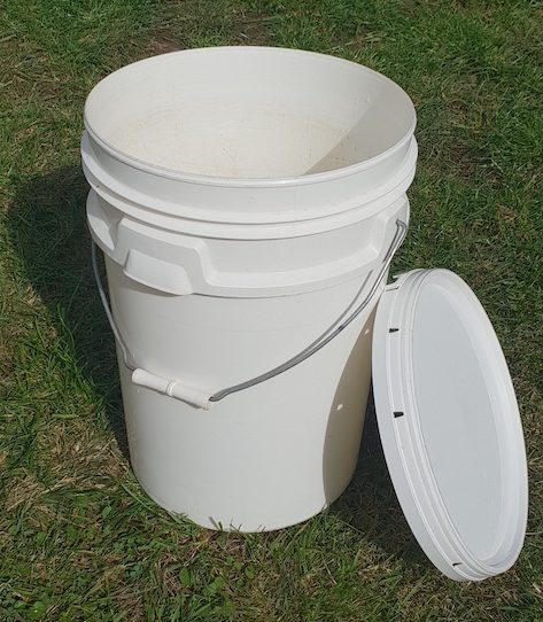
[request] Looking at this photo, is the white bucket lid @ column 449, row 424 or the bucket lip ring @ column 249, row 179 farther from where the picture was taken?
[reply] The white bucket lid, it's more distant.
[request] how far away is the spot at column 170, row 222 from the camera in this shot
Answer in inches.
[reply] Maybe 39.6 in.
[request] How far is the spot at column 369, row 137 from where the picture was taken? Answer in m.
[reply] 1.234 m, roughly.
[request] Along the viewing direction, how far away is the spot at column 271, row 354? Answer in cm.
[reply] Roughly 110.1 cm from the viewpoint.
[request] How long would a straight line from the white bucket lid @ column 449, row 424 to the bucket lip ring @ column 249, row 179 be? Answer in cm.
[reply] ~34.8 cm
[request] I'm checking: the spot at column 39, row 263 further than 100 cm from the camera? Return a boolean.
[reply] true
